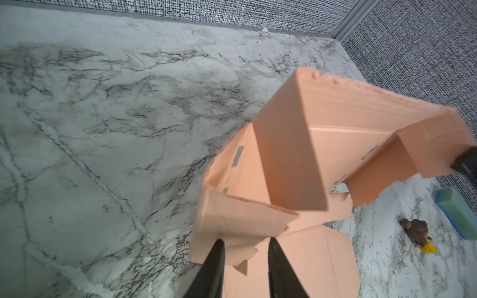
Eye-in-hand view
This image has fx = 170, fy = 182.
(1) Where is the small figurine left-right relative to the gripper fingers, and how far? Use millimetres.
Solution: right by 319
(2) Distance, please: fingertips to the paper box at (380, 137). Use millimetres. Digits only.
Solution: 145
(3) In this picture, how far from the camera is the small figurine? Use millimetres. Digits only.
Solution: 307
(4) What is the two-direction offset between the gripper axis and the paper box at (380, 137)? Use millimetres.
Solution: right by 121 and up by 32
